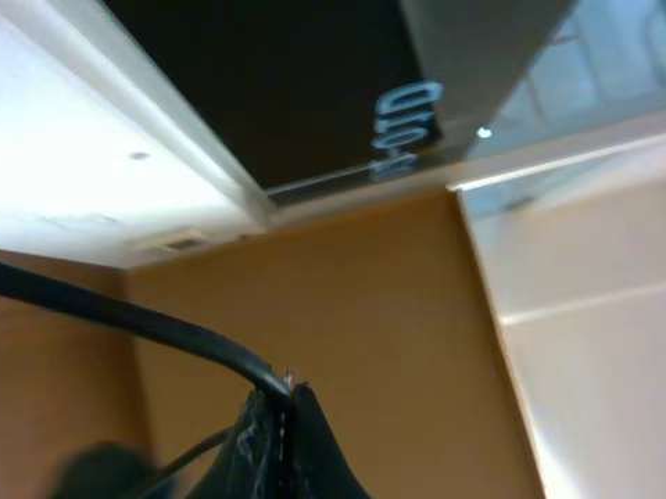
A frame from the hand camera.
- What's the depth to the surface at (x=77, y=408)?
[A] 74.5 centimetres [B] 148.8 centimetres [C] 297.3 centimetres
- A
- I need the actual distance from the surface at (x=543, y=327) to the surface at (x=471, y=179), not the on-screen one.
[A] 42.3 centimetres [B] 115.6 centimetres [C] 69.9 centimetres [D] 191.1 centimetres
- B
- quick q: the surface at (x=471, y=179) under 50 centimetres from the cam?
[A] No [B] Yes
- A
